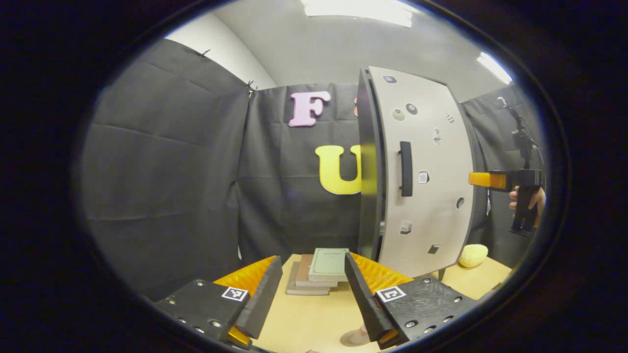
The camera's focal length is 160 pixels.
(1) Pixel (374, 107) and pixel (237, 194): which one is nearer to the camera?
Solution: pixel (374, 107)
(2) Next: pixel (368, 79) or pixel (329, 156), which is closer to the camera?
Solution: pixel (368, 79)
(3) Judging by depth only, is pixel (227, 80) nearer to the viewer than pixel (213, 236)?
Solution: nope
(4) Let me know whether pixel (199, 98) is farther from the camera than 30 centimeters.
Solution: yep
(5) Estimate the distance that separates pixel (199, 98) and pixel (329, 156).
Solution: 93.5 centimeters
